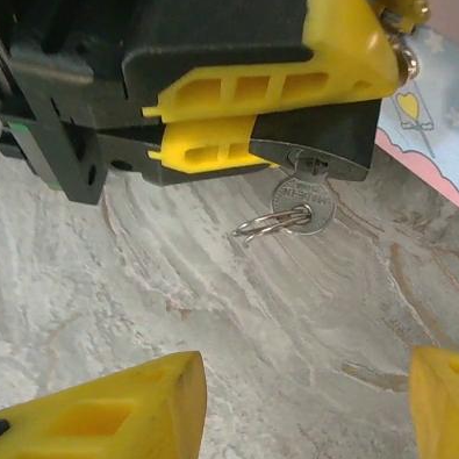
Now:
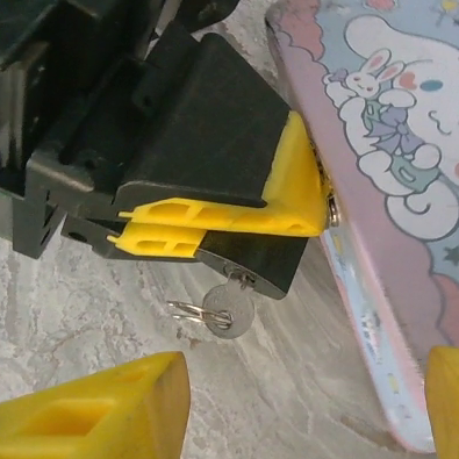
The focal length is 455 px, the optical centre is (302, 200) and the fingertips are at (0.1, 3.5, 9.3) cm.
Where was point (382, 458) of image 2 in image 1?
[388, 400]
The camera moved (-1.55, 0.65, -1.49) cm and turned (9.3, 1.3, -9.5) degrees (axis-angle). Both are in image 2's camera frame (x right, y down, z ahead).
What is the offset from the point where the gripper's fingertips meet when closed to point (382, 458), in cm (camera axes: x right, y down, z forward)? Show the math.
Match in image 1: (388, 400)
Lens distortion: small
With the camera's turn undone = (388, 400) rotated by (-9.3, -1.3, 9.5) degrees = (341, 507)
Disparity in y = 507 - 458 = 49 px
Pixels from centre = 507 - 200 = 307 px
Depth = (focal length * move down - pixels from centre * move ahead) / disparity = (455 * 0.65 - 307 * (-1.49)) / 49 = (295.75 - (-457.43)) / 49 = 753.18 / 49 = 15.4 cm
Right of the camera = (x - centre x) * depth / focal length = (382 - 302) * 15.4 / 455 = 2.7 cm
Down from the camera = (y - centre y) * depth / focal length = (458 - 200) * 15.4 / 455 = 8.7 cm
Offset = (right, down, depth) - fingertips = (2.7, 8.7, 15.4) - (0.1, 3.5, 9.3) = (2.6, 5.2, 6.1) cm
Between the fingers? no
